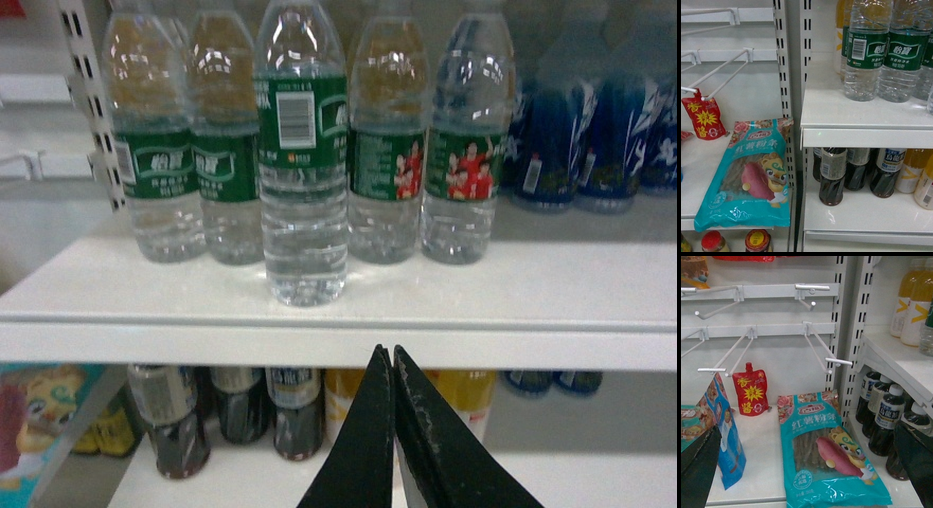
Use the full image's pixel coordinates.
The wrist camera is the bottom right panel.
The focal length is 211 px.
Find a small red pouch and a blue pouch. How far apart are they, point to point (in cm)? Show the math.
Small red pouch: at (750, 390), depth ≈ 64.3 cm
Blue pouch: at (727, 439), depth ≈ 43.7 cm
Offset in the image plane ≈ 10.1 cm
Depth offset = 64.3 − 43.7 = 20.6 cm
Total distance = √(offset in the image plane² + depth offset²) = √(10.1² + 20.6²) = 22.9 cm
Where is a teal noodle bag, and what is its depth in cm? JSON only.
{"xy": [827, 450], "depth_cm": 48.0}
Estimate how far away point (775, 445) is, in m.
0.560
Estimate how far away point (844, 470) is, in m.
0.438
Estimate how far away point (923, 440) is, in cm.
8.3
